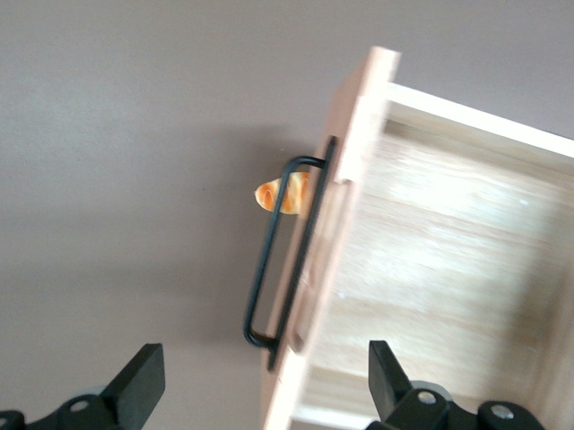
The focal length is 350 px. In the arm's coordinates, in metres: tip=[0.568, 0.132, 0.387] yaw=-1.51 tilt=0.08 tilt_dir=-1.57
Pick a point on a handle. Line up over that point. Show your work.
Handle: at (270, 235)
Spot straight below the gripper: (262, 251)
Gap right in the picture ~ 0.008 m
Gap up in the picture ~ 0.015 m
Picture right, in the arm's axes = (cos(yaw), sin(yaw)) = (cos(-1.51), sin(-1.51)) = (0.061, -0.998)
Picture up, in the arm's axes = (-sin(yaw), cos(yaw)) = (0.998, 0.061)
Move = gap right * picture right + gap up * picture up = 0.008 * (0.061, -0.998) + 0.015 * (0.998, 0.061) = (0.015, -0.007) m
Target = tip + move = (0.568, 0.132) + (0.015, -0.007) = (0.583, 0.125) m
Length of the move = sqrt(0.015**2 + (-0.007)**2) = 0.017 m
Lined up to begin with (within 0.02 m)? 0.017 < 0.02, so yes
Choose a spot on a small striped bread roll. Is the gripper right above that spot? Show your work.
Small striped bread roll: at (294, 193)
Spot straight below the gripper: (262, 251)
Gap right in the picture ~ 0.049 m
Gap up in the picture ~ 0.031 m
Picture right, in the arm's axes = (cos(yaw), sin(yaw)) = (cos(-1.51), sin(-1.51)) = (0.061, -0.998)
Picture up, in the arm's axes = (-sin(yaw), cos(yaw)) = (0.998, 0.061)
Move = gap right * picture right + gap up * picture up = 0.049 * (0.061, -0.998) + 0.031 * (0.998, 0.061) = (0.034, -0.047) m
Target = tip + move = (0.568, 0.132) + (0.034, -0.047) = (0.602, 0.085) m
Length of the move = sqrt(0.034**2 + (-0.047)**2) = 0.058 m
Lined up (within 0.02 m)? 0.058 >= 0.02, so no
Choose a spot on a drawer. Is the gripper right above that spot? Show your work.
Drawer: at (430, 270)
Spot straight below the gripper: (262, 251)
Gap right in the picture ~ 0.177 m
Gap up in the picture ~ -0.038 m
Picture right, in the arm's axes = (cos(yaw), sin(yaw)) = (cos(-1.51), sin(-1.51)) = (0.061, -0.998)
Picture up, in the arm's axes = (-sin(yaw), cos(yaw)) = (0.998, 0.061)
Move = gap right * picture right + gap up * picture up = 0.177 * (0.061, -0.998) + (-0.038) * (0.998, 0.061) = (-0.027, -0.179) m
Target = tip + move = (0.568, 0.132) + (-0.027, -0.179) = (0.541, -0.047) m
Length of the move = sqrt((-0.027)**2 + (-0.179)**2) = 0.181 m
Lined up (within 0.02 m)? 0.181 >= 0.02, so no
